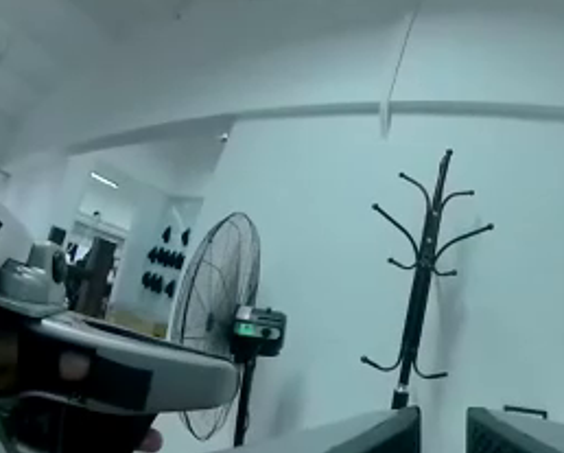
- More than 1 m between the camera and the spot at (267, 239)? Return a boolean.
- True
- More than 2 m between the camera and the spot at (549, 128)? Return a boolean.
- False
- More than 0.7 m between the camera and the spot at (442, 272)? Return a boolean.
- True
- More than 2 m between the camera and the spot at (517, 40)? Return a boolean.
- False
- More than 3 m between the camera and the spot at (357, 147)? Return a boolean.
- False
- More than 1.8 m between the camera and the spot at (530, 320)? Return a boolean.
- False
